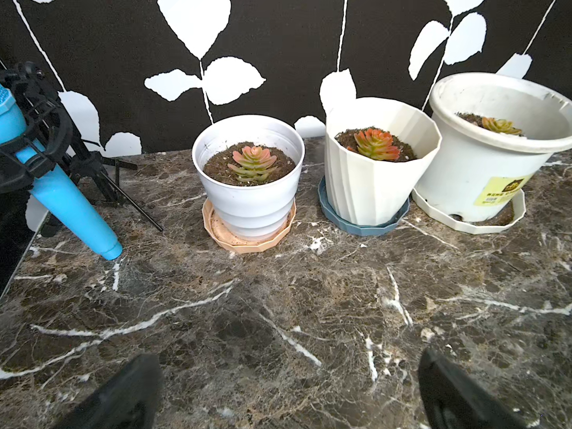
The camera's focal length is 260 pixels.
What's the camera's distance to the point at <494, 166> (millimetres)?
Around 308 mm.
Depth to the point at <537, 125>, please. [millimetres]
Around 355 mm.
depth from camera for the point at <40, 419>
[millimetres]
Around 249 mm.
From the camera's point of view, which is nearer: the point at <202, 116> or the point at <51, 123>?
The point at <51, 123>.
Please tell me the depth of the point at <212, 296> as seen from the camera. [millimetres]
Around 323 mm.
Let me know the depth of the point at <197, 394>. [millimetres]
Around 260 mm.
